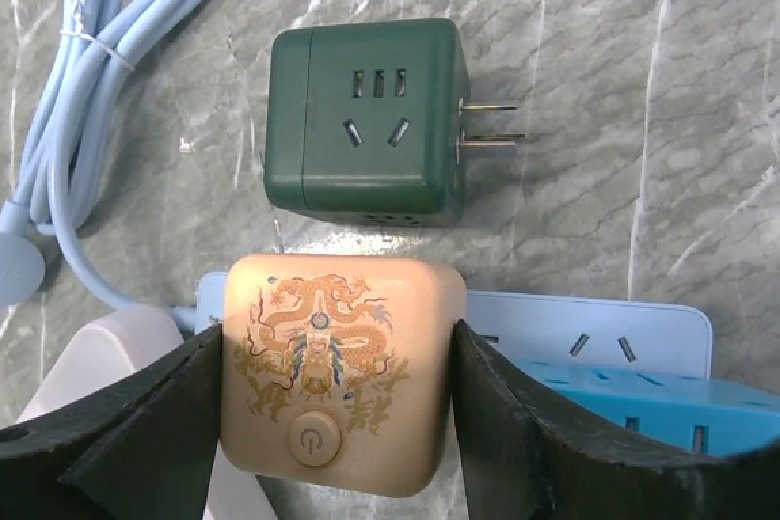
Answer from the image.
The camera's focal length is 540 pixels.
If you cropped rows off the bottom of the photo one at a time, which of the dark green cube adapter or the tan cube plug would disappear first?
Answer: the tan cube plug
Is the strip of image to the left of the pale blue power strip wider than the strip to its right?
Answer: yes
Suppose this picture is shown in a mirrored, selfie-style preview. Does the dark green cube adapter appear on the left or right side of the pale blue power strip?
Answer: right
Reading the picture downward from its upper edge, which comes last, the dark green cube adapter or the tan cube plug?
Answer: the tan cube plug
